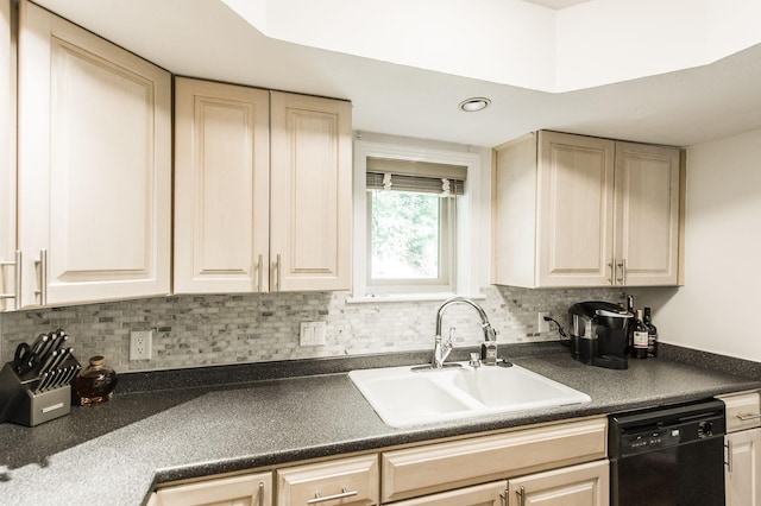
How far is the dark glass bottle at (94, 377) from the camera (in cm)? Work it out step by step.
Endpoints: (94, 355), (94, 404)
Real size ≈ 16.9 cm
Size in pixels = 404 − 355 = 49 px
Focal length ≈ 380 px
Depth = focal length × real size / size in pixels = 380 × 16.9 / 49 = 131.1 cm
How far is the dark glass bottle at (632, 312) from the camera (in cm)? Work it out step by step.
Endpoints: (628, 294), (630, 351)
Real size ≈ 32.4 cm
Size in pixels = √((630 − 628)² + (351 − 294)²) = 57 px
Depth = focal length × real size / size in pixels = 380 × 32.4 / 57 = 216.0 cm
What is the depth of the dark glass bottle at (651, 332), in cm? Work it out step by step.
Endpoints: (647, 306), (654, 357)
Real size ≈ 28.3 cm
Size in pixels = √((654 − 647)² + (357 − 306)²) = 51 px
Depth = focal length × real size / size in pixels = 380 × 28.3 / 51 = 210.9 cm
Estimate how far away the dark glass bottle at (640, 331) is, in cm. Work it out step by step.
Endpoints: (639, 309), (639, 358)
Real size ≈ 26.9 cm
Size in pixels = 358 − 309 = 49 px
Depth = focal length × real size / size in pixels = 380 × 26.9 / 49 = 208.6 cm
